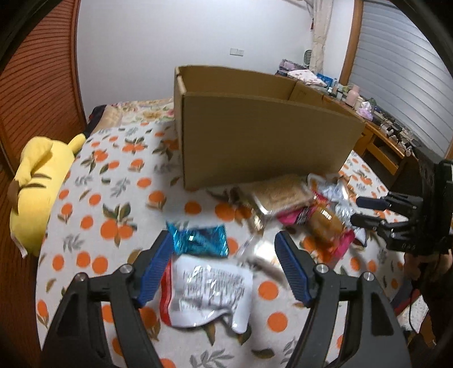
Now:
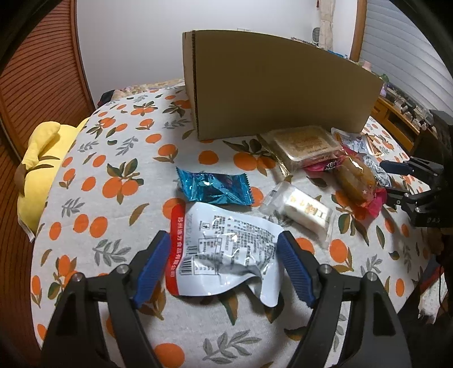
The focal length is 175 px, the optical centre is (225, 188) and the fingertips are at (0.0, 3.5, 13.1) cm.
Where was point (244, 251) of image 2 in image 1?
[218, 294]
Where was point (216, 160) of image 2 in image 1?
[199, 210]
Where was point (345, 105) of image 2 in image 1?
[324, 150]
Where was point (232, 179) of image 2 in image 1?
[212, 231]
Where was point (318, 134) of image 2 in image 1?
[293, 184]
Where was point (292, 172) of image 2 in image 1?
[265, 223]
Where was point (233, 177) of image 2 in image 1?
[213, 229]
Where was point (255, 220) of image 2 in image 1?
[229, 267]
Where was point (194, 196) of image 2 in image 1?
[180, 249]
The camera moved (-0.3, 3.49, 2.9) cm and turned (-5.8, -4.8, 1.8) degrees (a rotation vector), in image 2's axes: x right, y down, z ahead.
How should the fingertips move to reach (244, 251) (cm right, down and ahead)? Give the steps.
In image 1: (218, 294)
Lens distortion: too large to triangulate
Depth by eye ≈ 10.3 cm
Right of the camera ≈ 1.2 cm
Down from the camera ≈ 3.9 cm
Offset = (right, down, depth) - fingertips = (1.2, 3.9, 10.3) - (0.0, 3.5, 13.1) = (1.2, 0.4, -2.8) cm
Would closing now pinch that exact spot? maybe
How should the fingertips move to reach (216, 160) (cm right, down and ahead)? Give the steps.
In image 1: (199, 210)
Lens distortion: small
Corrected for the turn = (199, 210) rotated by (5.8, 4.8, -1.8) degrees = (214, 193)
Disparity in y = 193 - 160 = 33 px
Pixels from centre = 193 - 188 = 5 px
Depth = (focal length · move down - pixels from centre · move ahead) / disparity = (175 · 3.49 - 5 · 2.9) / 33 = (610.75 - 14.5) / 33 = 596.25 / 33 = 18.1 cm
Right of the camera = (x - centre x) · depth / focal length = (216 - 225) · 18.1 / 175 = -0.9 cm
Down from the camera = (y - centre y) · depth / focal length = (160 - 188) · 18.1 / 175 = -2.9 cm
Offset = (right, down, depth) - fingertips = (-0.9, -2.9, 18.1) - (0.0, 3.5, 13.1) = (-0.9, -6.4, 5.0) cm
Would closing now pinch that exact spot? no
